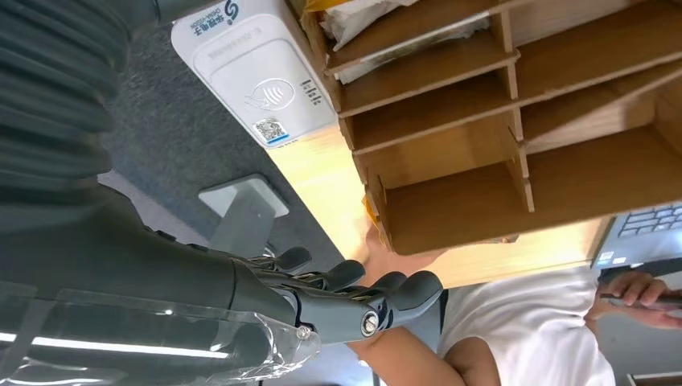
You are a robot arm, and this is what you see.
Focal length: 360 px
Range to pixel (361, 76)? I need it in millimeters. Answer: From the lens, pixel (361, 76) is about 248 mm away.
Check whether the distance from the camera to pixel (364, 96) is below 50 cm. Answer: Yes
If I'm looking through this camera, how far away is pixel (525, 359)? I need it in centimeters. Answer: Pixel (525, 359) sits 62.3 cm from the camera.
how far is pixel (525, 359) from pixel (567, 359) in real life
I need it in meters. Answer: The straight-line distance between pixel (567, 359) and pixel (525, 359) is 0.075 m.
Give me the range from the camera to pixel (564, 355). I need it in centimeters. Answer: Pixel (564, 355) has a depth from the camera of 62.8 cm.
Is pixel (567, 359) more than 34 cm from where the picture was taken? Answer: Yes
